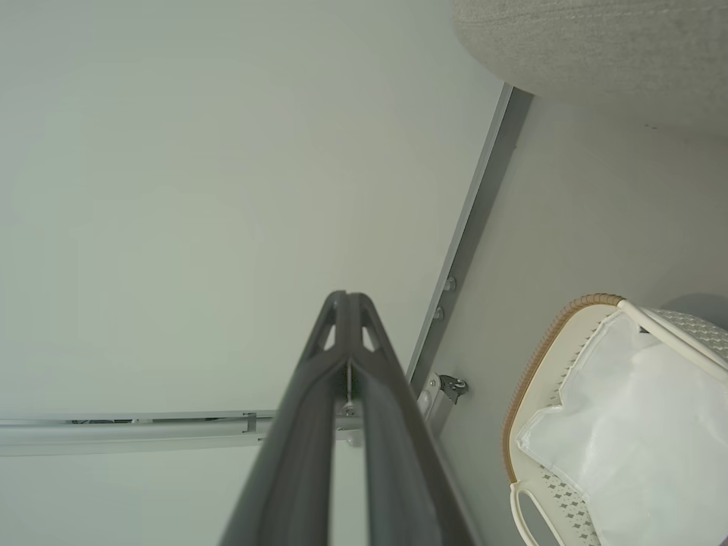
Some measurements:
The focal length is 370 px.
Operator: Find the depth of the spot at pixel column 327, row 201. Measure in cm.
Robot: 72.9 centimeters
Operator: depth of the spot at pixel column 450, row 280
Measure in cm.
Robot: 86.6 centimeters
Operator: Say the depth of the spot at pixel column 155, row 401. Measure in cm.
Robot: 86.3 centimeters
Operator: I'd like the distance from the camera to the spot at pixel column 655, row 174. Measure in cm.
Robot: 51.2 centimeters
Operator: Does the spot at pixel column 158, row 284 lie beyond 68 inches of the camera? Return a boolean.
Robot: false
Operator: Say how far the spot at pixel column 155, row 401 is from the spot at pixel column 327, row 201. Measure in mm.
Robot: 661 millimeters
